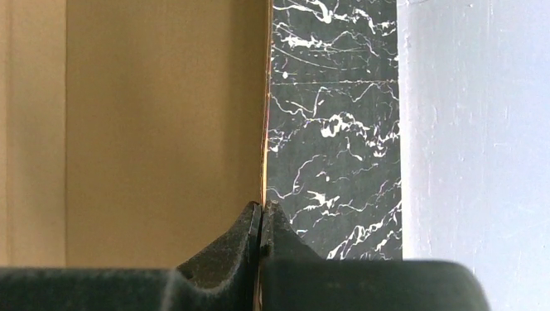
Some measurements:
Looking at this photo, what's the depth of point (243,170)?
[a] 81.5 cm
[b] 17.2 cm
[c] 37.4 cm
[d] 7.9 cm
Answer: [b]
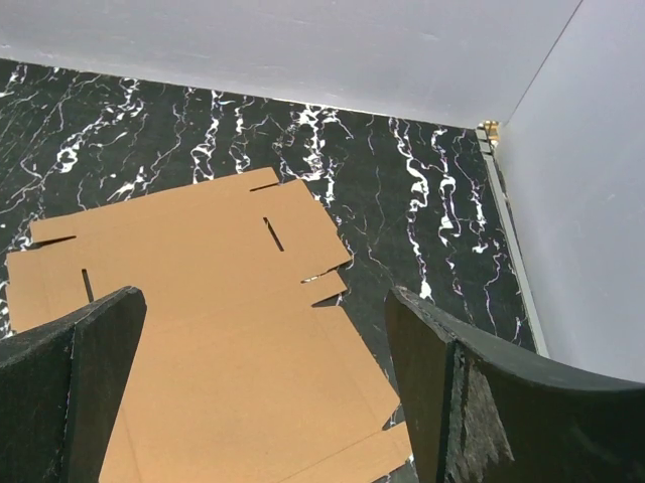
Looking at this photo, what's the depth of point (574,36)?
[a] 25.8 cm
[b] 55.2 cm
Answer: [b]
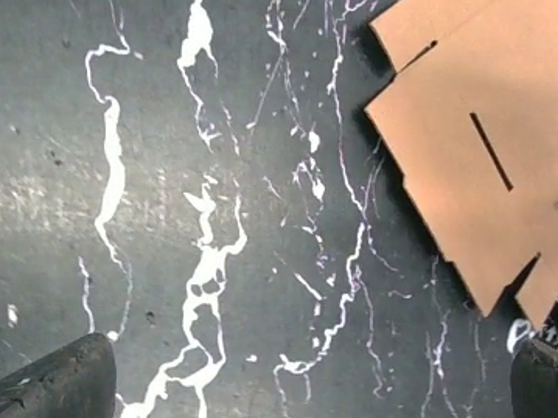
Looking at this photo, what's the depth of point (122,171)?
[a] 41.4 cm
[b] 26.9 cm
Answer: [b]
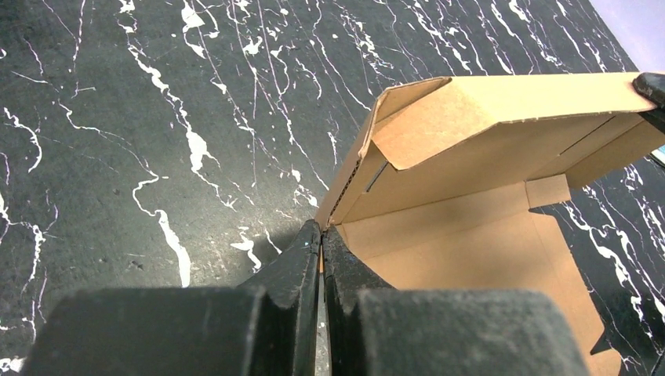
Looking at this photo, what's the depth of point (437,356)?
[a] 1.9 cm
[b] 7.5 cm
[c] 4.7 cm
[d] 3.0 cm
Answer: [d]
